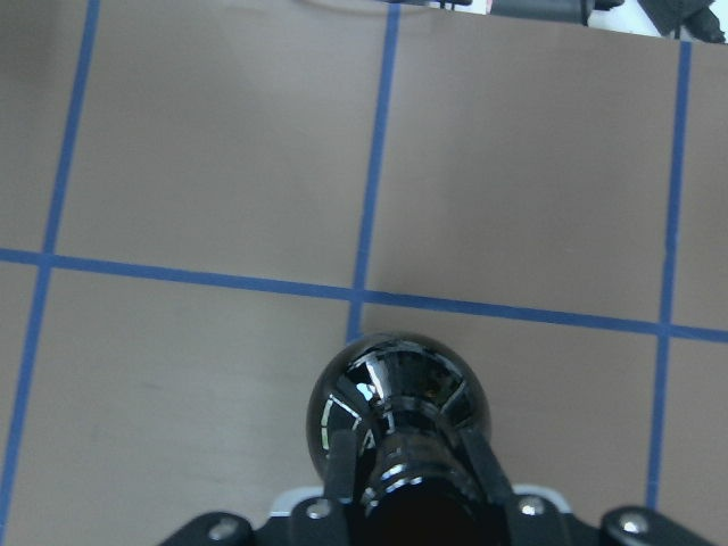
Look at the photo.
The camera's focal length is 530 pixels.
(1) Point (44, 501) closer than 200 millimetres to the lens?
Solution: No.
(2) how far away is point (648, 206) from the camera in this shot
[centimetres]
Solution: About 41.8 centimetres.
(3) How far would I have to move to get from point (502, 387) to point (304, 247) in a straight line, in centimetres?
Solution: About 18.7 centimetres.
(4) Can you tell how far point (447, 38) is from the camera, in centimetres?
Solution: About 42.6 centimetres.
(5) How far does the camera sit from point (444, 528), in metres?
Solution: About 0.116 metres.
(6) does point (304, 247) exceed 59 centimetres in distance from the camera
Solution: No.
